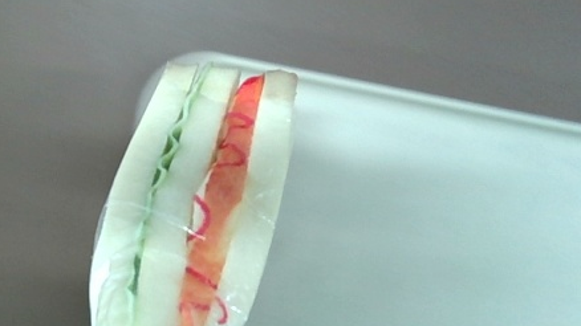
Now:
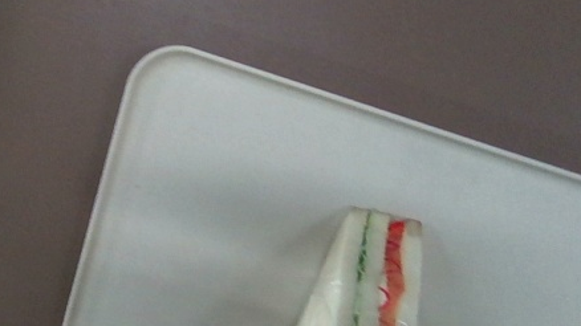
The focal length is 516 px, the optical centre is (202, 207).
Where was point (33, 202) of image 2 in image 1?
[43, 268]
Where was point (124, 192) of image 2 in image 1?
hidden
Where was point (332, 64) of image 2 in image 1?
[397, 52]
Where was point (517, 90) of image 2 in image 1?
out of view
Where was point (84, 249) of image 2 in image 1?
hidden
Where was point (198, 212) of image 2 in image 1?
hidden
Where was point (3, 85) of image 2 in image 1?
out of view
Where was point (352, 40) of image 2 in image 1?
[419, 19]
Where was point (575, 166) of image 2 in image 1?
out of view
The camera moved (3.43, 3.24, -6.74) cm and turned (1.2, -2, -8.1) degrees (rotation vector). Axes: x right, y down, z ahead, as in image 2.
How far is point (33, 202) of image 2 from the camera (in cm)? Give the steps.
Match in image 1: (43, 268)
Lens distortion: small
Corrected for the turn = (43, 268) rotated by (-1.2, 2, 8.1) degrees = (54, 257)
Disparity in y = 257 - 202 = 55 px
Pixels from centre = 257 - 207 = 50 px
Depth = (focal length × move down - pixels from centre × move ahead) / disparity = (516 × 3.24 - 50 × (-6.74)) / 55 = (1671.84 - (-337)) / 55 = 2008.84 / 55 = 36.5 cm
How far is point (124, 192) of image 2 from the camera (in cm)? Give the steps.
Match in image 1: hidden, so can't triangulate
Depth ≈ 35.2 cm
